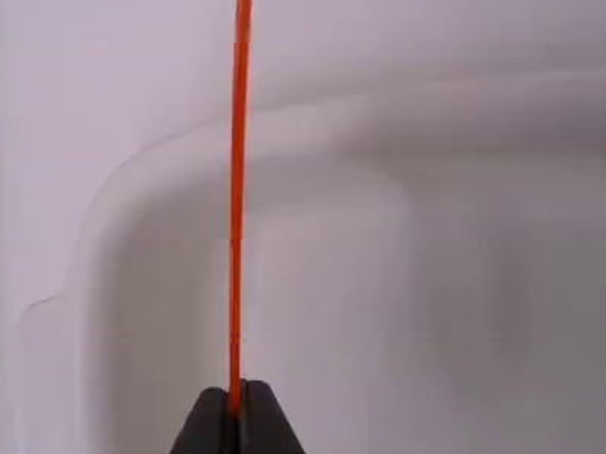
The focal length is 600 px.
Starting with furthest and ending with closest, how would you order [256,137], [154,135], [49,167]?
1. [49,167]
2. [154,135]
3. [256,137]

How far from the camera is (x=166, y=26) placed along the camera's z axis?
17.3 cm

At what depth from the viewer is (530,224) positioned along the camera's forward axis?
0.14 metres

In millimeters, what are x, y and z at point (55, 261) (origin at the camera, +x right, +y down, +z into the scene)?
(-88, 12, 207)

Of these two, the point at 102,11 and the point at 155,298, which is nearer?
the point at 155,298

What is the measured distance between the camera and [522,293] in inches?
5.45

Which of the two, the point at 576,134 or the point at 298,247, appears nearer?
the point at 576,134

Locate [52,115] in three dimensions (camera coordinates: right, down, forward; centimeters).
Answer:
(-8.6, -3.8, 19.8)

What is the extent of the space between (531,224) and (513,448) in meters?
0.05

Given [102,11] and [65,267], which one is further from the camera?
[65,267]

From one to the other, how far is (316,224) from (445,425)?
57 mm

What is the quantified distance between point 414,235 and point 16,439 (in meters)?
0.18

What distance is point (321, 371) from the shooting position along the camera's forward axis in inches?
6.41

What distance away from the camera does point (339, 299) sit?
0.16 metres

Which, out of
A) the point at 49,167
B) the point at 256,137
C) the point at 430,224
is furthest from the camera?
the point at 49,167

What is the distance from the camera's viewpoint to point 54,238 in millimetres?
205

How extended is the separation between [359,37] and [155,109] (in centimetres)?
6.7

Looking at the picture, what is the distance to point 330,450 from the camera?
0.17 metres

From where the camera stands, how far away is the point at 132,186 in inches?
5.35

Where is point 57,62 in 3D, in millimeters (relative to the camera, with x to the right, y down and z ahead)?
(-83, -56, 194)

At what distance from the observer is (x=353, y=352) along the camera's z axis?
0.16 metres

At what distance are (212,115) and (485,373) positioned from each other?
0.10 meters

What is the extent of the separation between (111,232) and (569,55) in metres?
0.11
